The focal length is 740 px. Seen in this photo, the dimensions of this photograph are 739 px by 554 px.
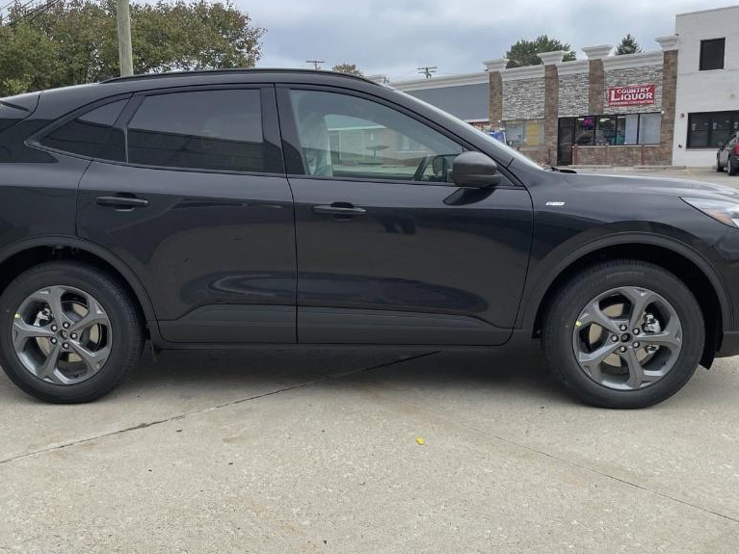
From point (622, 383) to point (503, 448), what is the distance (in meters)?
0.89

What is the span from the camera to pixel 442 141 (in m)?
3.94

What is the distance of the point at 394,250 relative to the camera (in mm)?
3853

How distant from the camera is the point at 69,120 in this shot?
13.3 feet

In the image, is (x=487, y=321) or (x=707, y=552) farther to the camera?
(x=487, y=321)

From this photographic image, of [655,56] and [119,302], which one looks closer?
[119,302]

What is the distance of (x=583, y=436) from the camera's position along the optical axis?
12.0ft

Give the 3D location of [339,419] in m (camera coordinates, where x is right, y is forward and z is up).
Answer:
(-0.16, 3.84, -0.73)

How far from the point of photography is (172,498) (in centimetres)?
299

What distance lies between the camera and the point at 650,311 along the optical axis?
3929 millimetres

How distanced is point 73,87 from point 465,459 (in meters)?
2.99

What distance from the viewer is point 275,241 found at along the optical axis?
3877mm

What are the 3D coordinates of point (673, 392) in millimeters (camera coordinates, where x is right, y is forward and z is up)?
(1595, 3975, -605)

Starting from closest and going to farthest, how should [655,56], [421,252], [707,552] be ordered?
[707,552], [421,252], [655,56]

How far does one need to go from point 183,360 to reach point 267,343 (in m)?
1.19

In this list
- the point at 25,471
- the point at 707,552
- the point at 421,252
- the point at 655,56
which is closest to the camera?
the point at 707,552

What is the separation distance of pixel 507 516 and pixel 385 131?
2.06 m

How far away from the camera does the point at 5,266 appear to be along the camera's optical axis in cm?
404

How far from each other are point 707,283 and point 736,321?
0.78ft

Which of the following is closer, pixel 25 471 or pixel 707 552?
pixel 707 552

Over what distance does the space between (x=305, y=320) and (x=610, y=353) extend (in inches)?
62.8

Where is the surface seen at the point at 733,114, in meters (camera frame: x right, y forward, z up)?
(16.74, 34.65, 7.51)

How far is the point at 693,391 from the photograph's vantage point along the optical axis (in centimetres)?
431
